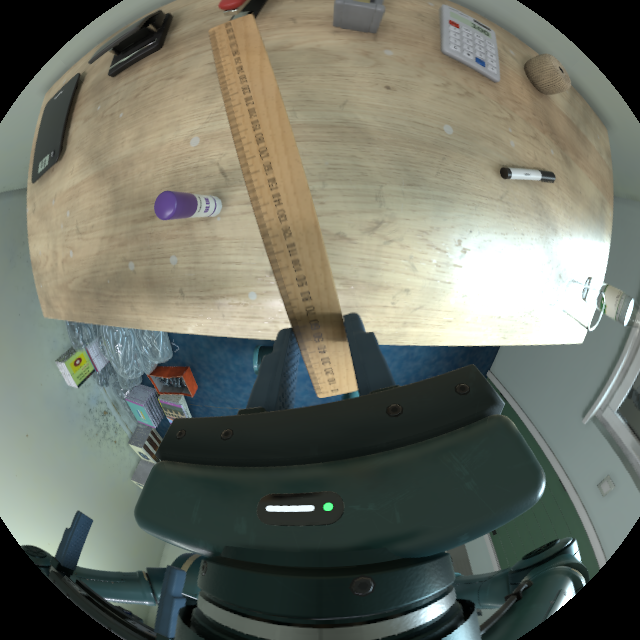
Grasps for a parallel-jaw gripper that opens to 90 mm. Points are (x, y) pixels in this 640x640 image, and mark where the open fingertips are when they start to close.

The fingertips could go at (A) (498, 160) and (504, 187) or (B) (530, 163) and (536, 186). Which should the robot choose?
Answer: B

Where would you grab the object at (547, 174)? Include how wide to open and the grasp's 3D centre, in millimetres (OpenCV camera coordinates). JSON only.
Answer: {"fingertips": [[525, 162], [530, 187]], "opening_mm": 38, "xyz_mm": [308, -214, 181]}

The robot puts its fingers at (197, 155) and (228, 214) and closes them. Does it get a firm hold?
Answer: No

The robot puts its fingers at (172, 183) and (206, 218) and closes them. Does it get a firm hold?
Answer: Yes

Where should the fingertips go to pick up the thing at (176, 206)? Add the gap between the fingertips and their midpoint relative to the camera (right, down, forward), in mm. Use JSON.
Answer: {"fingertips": [[182, 230], [187, 180]], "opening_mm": 46, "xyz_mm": [-123, -103, 161]}

